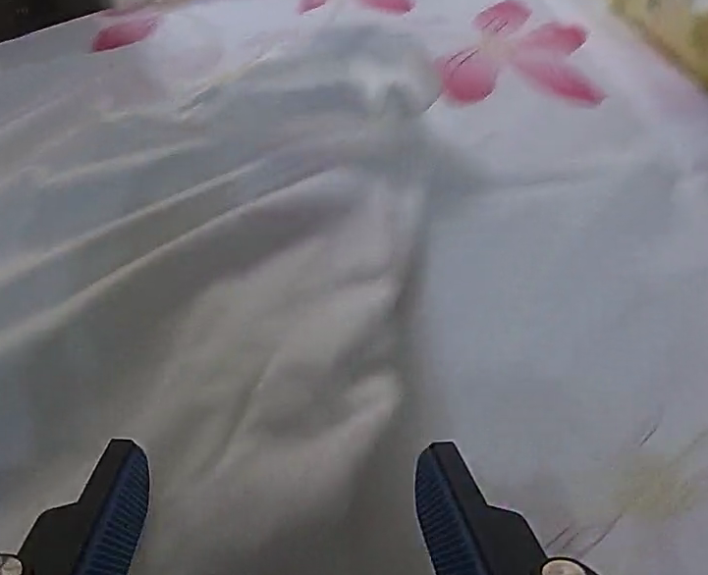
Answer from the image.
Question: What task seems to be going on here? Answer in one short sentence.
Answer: The gripper seems to be about to handle or fold some pale fabric.

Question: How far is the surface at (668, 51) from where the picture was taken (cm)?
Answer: 26.2 cm

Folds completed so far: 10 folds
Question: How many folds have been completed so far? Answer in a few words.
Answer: 10 folds

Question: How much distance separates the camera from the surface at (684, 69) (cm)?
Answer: 25.2 cm

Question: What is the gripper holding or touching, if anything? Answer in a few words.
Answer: Nothing clearly; its jaws are open

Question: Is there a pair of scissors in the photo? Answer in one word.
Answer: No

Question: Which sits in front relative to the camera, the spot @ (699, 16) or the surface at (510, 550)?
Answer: The surface at (510, 550)

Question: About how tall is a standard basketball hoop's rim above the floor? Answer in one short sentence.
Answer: A standard basketball rim is about 3.05 metres (10 feet) above the floor.

